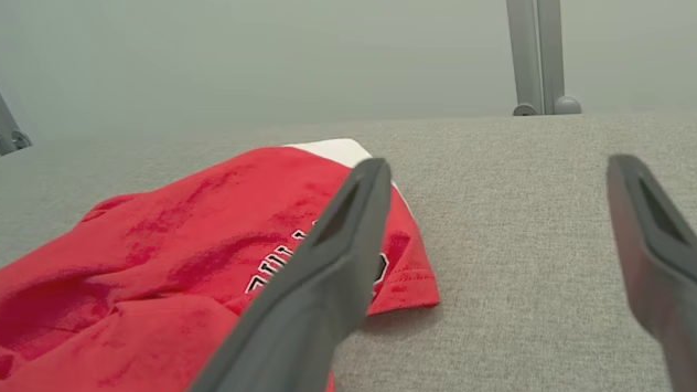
(1) How far is point column 358, row 64 from me, looking through this camera?
(1) 77.7 centimetres (2) 44.5 centimetres
Solution: (1)
(2) Work out how far point column 203, row 62 is from the camera's viewpoint.
(1) 21.2 centimetres (2) 176.6 centimetres (3) 87.1 centimetres (4) 43.0 centimetres
Solution: (3)
(3) is the camera less than 10 centimetres away from point column 346, row 387
(1) Yes (2) No
Solution: (2)
(4) If I'm looking through this camera, how far away is point column 238, row 10?
(1) 37.4 centimetres (2) 17.3 centimetres (3) 80.4 centimetres
Solution: (3)
(5) Please report the distance between the lens and point column 31, row 295.
(1) 58.0 centimetres (2) 30.3 centimetres
Solution: (2)
(6) Point column 200, row 331 from point column 203, row 62, distance?
(1) 68.9 centimetres (2) 11.9 centimetres (3) 38.3 centimetres (4) 21.3 centimetres
Solution: (1)
(7) Is the separation between point column 200, row 331 and the camera under 10 centimetres?
(1) No (2) Yes
Solution: (1)
(8) Point column 472, row 231 — depth?
(1) 15.6 centimetres (2) 31.7 centimetres (3) 7.7 centimetres
Solution: (2)
